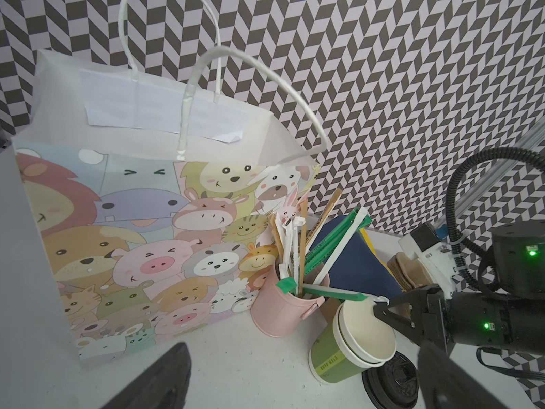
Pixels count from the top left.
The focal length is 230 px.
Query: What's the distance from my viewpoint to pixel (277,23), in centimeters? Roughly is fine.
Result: That's 41 cm.
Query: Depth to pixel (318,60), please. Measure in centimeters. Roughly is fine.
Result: About 45 cm from the camera.
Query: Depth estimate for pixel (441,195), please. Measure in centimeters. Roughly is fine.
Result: Depth: 71 cm.
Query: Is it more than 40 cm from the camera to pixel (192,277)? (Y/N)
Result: N
